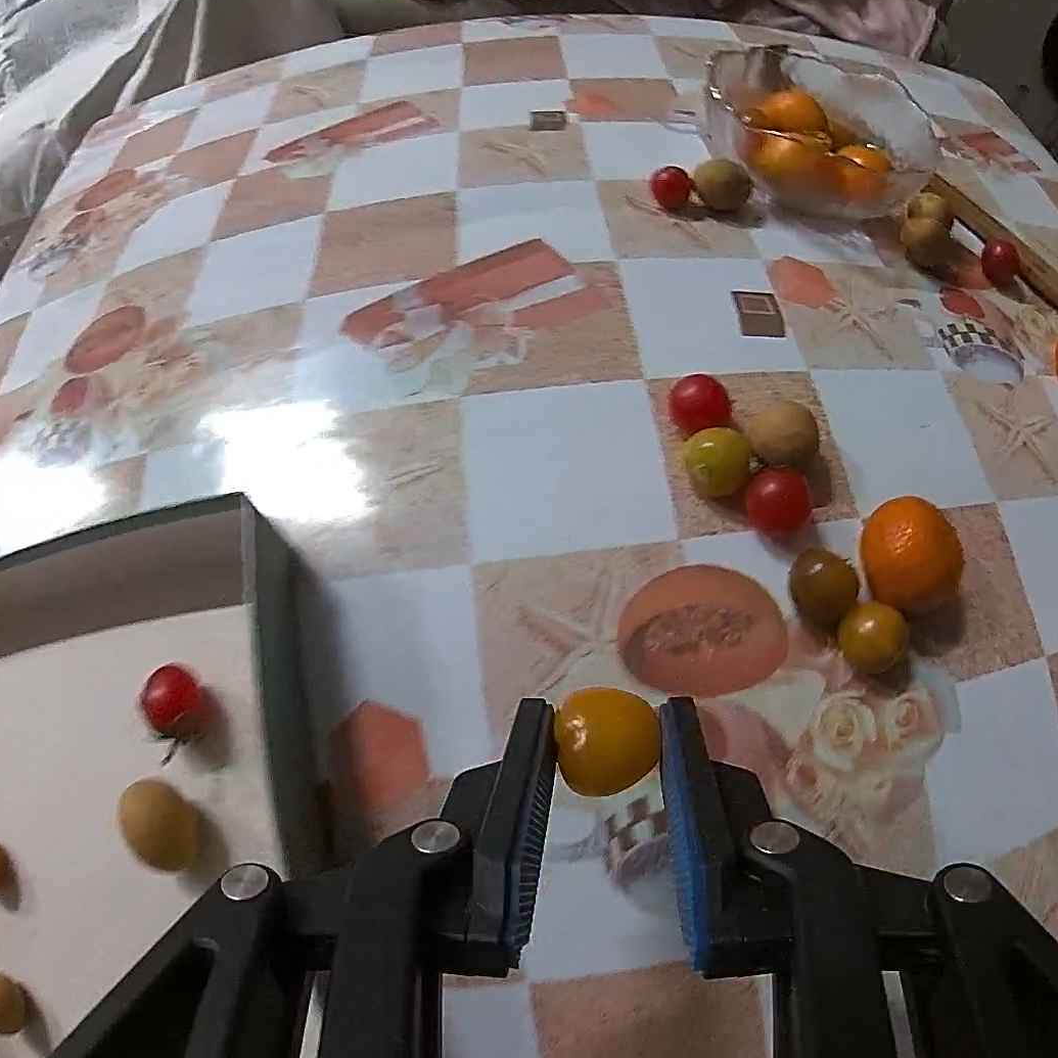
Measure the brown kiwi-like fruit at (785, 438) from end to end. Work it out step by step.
Actual span ~ 2.3 cm
Edges: (768, 404), (799, 465)
Span in pixels = sqrt((799 - 768)**2 + (465 - 404)**2) = 68 px
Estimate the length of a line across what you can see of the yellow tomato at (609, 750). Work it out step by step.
Actual span ~ 2.1 cm
Edges: (601, 686), (615, 795)
Span in pixels = sqrt((615 - 601)**2 + (795 - 686)**2) = 110 px
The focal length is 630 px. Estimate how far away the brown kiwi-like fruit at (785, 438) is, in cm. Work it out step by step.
Depth = focal length * actual span / span in pixels = 630 * 2.3 / 68 = 21.3 cm
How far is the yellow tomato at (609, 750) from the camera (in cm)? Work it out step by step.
Depth = focal length * actual span / span in pixels = 630 * 2.1 / 110 = 12.0 cm
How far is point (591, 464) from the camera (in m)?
0.21
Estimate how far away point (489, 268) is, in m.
0.24
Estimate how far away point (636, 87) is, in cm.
31.3
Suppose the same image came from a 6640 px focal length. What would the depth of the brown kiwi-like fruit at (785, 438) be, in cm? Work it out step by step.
Depth = focal length * actual span / span in pixels = 6640 * 2.3 / 68 = 224.6 cm
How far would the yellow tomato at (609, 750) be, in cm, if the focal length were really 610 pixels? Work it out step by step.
Depth = focal length * actual span / span in pixels = 610 * 2.1 / 110 = 11.6 cm
